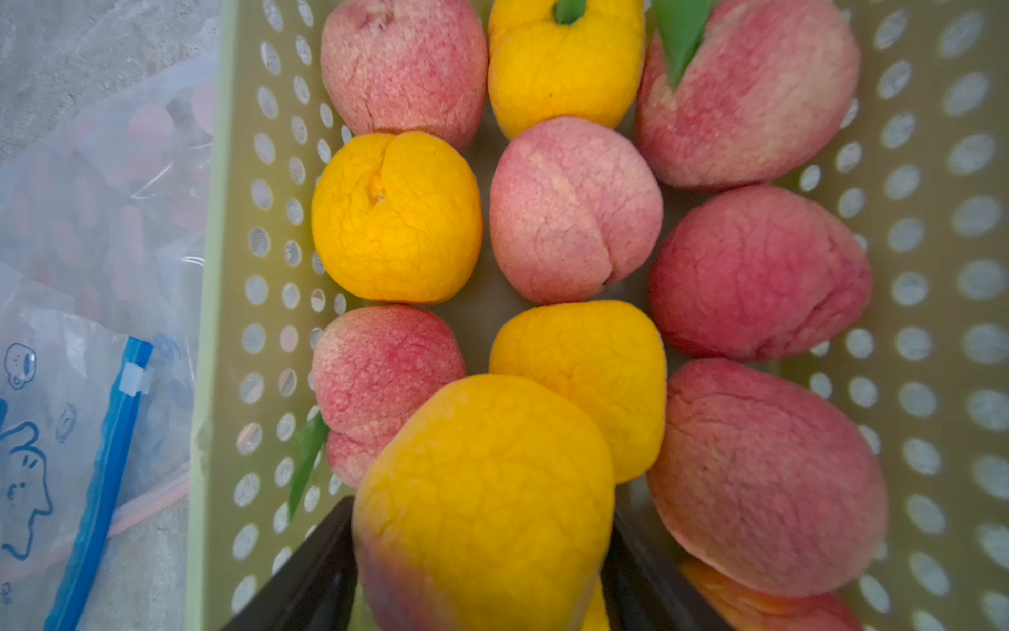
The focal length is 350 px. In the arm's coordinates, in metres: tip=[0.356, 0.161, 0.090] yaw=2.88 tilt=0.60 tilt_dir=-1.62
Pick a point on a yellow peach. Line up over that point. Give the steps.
Yellow peach: pixel (480, 502)
Going straight down, the gripper lands at: (484, 517)
Error right in the picture ≈ 0.003 m
Error up in the picture ≈ 0.013 m
Picture right, in the arm's axes = (cos(yaw), sin(yaw)) = (cos(2.88), sin(2.88)) = (-0.966, 0.259)
Picture up, in the arm's axes = (-sin(yaw), cos(yaw)) = (-0.259, -0.966)
Move = error right * picture right + error up * picture up = 0.003 * (-0.966, 0.259) + 0.013 * (-0.259, -0.966) = (-0.006, -0.012) m
Target = tip + move = (0.356, 0.161) + (-0.006, -0.012) = (0.350, 0.149) m
Distance to move = sqrt((-0.006)^2 + (-0.012)^2) = 0.013 m
Lined up before moving (within 0.02 m)? 0.013 < 0.02, so yes
